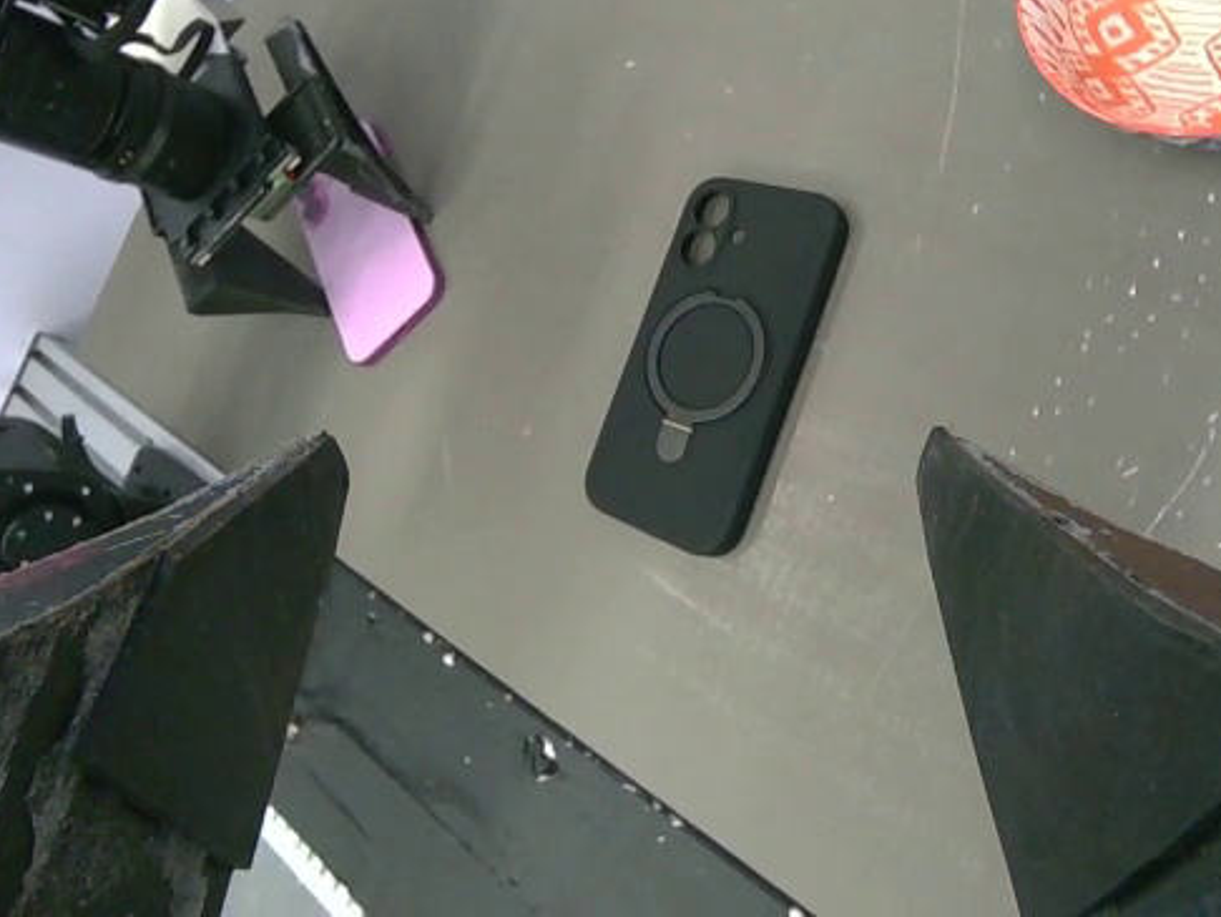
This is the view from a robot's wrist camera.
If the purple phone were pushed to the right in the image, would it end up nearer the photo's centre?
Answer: yes
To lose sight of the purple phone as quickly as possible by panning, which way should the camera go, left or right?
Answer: right
